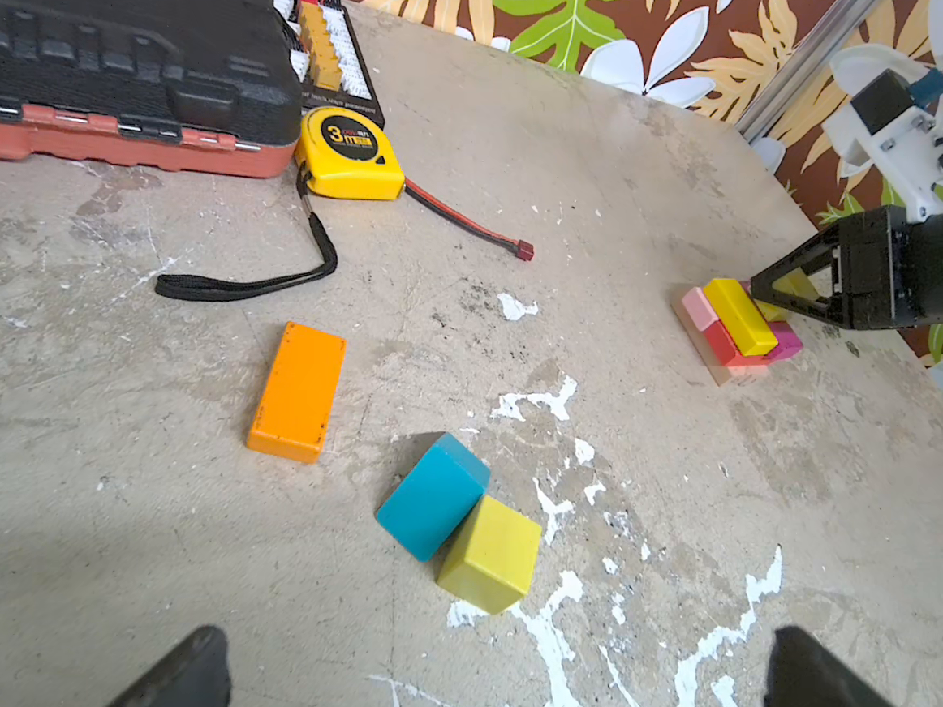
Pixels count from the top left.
[request] If the yellow brick at (731,302) must leave the photo by the nearest side, which way does it travel, left or right?
(1) left
(2) right
[reply] 2
[request] If the frame stays fixed, which way must the picture move to put the yellow brick at (731,302) in the centre, right or left?
(1) left
(2) right
[reply] 1
[request] With only the camera's flash as light, would the yellow cube at (488,568) receive more flash light than the yellow brick at (731,302)?
(1) yes
(2) no
[reply] 1
[request] Does reaching the yellow cube at (488,568) with the camera take a longer move than reaching the yellow brick at (731,302)?
(1) yes
(2) no
[reply] 2
